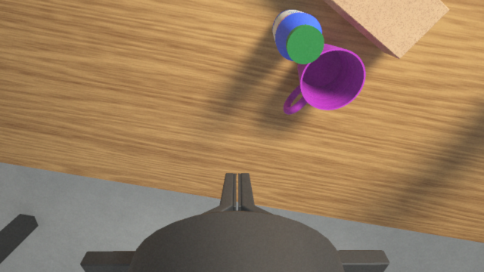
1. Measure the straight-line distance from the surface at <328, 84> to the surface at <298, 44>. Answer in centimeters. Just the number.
16.4
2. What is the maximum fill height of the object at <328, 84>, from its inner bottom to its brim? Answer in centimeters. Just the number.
6.8
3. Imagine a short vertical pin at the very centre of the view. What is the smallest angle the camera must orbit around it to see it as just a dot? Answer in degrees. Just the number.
30
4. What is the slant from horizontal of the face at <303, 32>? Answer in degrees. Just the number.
0
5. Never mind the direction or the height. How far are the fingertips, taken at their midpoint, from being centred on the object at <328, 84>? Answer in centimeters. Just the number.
9.5
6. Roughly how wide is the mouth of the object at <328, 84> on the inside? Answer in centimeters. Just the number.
6.9
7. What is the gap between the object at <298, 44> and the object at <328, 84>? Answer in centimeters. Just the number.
0.9
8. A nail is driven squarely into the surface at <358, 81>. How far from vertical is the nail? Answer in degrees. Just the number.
86
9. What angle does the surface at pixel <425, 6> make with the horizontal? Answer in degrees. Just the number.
0
